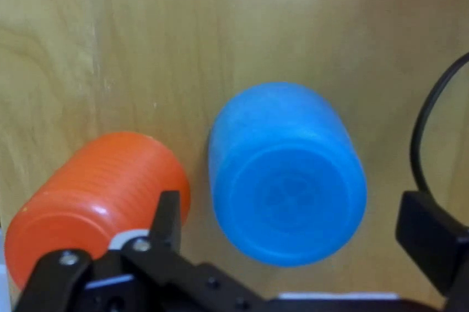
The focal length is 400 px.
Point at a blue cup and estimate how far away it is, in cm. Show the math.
Location: (285, 168)
Edge pixels: (211, 186), (359, 161)
Span in pixels = sqrt((359 - 211)^2 + (186 - 161)^2) = 150 px
True span: about 5.7 cm
Distance from the camera = focal length * true span / span in pixels = 400 * 5.7 / 150 = 15.2 cm
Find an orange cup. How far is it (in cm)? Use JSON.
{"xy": [96, 200], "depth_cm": 16.1}
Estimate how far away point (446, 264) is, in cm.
12.8
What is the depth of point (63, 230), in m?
0.156
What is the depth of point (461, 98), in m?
0.212
